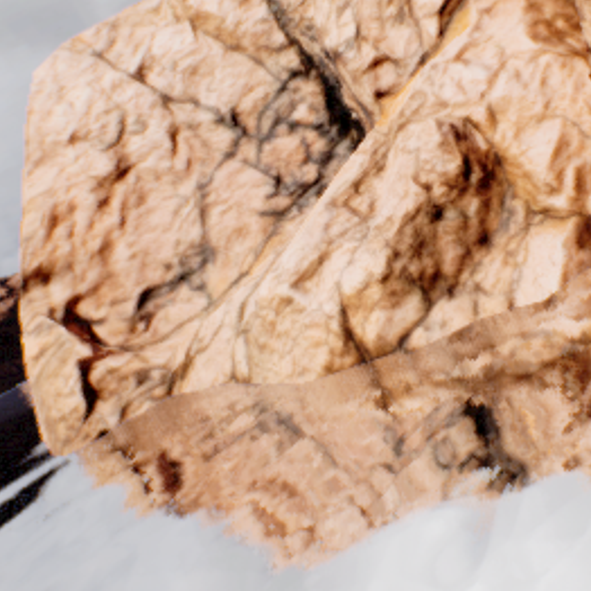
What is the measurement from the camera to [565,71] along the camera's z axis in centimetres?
3175

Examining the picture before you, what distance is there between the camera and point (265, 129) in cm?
5551

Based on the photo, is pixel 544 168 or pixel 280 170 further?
pixel 280 170

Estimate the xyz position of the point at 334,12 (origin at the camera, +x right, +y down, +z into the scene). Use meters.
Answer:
(2.60, -18.52, 45.17)

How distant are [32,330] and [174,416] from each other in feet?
60.0

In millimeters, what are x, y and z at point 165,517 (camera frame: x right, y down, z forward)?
(-4470, 7756, 27696)

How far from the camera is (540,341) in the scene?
2423 cm

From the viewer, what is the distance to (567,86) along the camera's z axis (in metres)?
31.4

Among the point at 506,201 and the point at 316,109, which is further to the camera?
the point at 316,109

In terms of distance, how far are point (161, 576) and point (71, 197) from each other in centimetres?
4014

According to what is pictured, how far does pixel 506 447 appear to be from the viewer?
19.2 meters

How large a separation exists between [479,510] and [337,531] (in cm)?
441

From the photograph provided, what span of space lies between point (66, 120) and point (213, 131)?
41.0 ft

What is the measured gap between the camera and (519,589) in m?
14.1

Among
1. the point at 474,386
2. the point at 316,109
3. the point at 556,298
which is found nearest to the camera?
the point at 474,386

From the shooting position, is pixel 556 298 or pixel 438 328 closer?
pixel 556 298

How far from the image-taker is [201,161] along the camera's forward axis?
56.8 metres

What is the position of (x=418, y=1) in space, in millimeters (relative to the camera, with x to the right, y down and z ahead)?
(7251, -17438, 40336)

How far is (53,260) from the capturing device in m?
56.4

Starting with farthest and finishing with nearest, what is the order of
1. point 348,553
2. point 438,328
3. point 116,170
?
point 116,170 → point 438,328 → point 348,553

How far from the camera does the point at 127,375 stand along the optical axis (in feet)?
157

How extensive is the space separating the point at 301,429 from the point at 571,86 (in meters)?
19.5

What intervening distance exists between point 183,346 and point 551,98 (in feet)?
91.1
